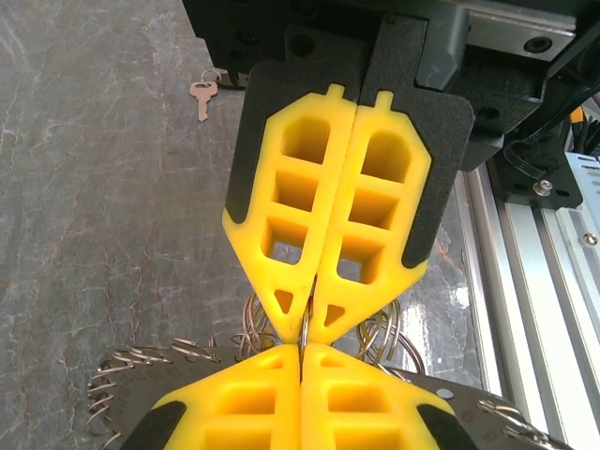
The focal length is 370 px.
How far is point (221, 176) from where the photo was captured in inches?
11.21

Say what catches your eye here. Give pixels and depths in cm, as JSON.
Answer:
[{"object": "tan key", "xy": [201, 94], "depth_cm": 33.6}]

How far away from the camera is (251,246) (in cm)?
8.9

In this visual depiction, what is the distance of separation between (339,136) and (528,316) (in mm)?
231

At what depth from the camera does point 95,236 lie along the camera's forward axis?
246 mm

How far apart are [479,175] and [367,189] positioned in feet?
0.868

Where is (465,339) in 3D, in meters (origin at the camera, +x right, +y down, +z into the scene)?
(0.107, 0.072, 0.230)

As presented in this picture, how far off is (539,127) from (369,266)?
306 millimetres

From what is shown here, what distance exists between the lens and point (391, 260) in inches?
3.40

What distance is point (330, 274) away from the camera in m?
0.089

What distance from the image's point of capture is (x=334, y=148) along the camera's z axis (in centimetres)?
8.4

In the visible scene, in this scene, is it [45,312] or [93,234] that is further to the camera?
[93,234]

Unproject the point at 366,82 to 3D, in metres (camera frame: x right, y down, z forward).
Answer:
(0.016, -0.032, 0.082)

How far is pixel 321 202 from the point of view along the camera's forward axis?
86 millimetres

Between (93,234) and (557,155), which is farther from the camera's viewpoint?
(557,155)

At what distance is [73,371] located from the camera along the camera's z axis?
199 mm

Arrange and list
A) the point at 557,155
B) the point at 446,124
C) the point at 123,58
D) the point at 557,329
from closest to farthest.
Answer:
the point at 446,124 < the point at 557,329 < the point at 557,155 < the point at 123,58

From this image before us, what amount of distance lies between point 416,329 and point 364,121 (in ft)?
0.600
